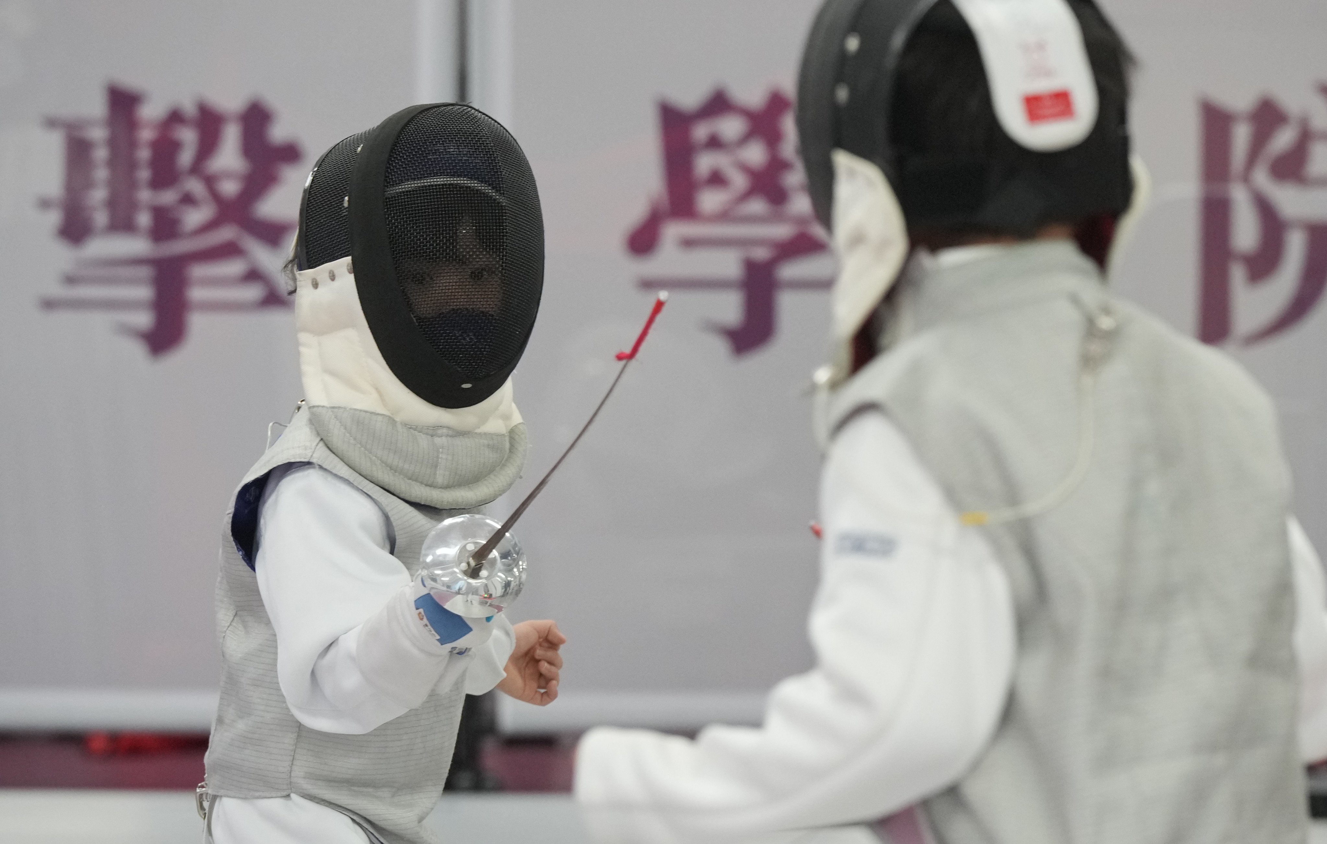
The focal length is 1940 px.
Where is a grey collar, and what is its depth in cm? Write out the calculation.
Pixel: (424, 455)
Edge pixels: (309, 421), (519, 476)
Size in the image = sqrt((519 - 309)^2 + (476 - 421)^2) = 217 px
Actual size ≈ 19.5 cm
Distance = focal length * actual size / size in the image = 1940 * 19.5 / 217 = 174.3 cm
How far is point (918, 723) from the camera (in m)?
1.256
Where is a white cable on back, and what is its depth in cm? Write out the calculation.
Pixel: (1086, 426)
Edge pixels: (1017, 519), (1118, 320)
Size in the image = sqrt((1118 - 1017)^2 + (519 - 320)^2) = 223 px
Actual size ≈ 14.9 cm
Distance = focal length * actual size / size in the image = 1940 * 14.9 / 223 = 129.6 cm
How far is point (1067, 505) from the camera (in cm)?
127.5
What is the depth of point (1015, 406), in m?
1.292
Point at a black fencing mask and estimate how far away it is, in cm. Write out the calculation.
Pixel: (434, 244)
Edge pixels: (394, 114), (482, 398)
Size in the image = sqrt((482 - 394)^2 + (398 - 114)^2) = 297 px
Actual size ≈ 27.1 cm
Distance = focal length * actual size / size in the image = 1940 * 27.1 / 297 = 177.0 cm
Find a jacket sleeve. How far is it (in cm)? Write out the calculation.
Pixel: (348, 609)
Edge pixels: (274, 474), (406, 710)
Size in the image = sqrt((406 - 274)^2 + (710 - 474)^2) = 270 px
Actual size ≈ 22.7 cm
Distance = focal length * actual size / size in the image = 1940 * 22.7 / 270 = 163.1 cm
